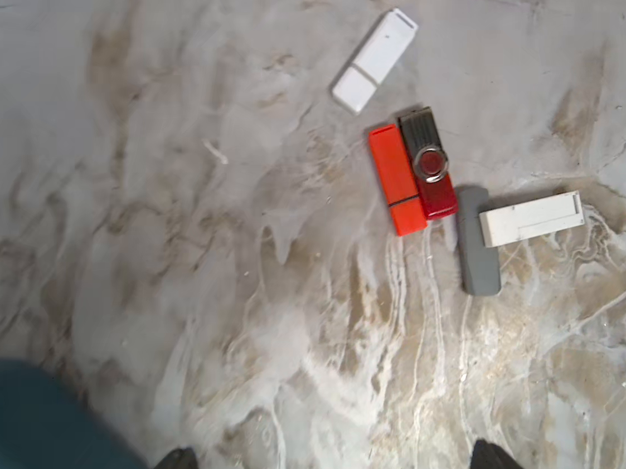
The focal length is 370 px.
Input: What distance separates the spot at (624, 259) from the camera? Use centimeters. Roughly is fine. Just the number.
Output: 20
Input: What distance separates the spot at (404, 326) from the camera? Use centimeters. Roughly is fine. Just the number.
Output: 20
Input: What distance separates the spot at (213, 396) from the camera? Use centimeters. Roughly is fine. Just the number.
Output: 21
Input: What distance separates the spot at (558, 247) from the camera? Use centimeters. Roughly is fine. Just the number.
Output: 20
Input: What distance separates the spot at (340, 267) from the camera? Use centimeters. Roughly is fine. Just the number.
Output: 21
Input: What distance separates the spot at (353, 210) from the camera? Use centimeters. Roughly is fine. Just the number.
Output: 21
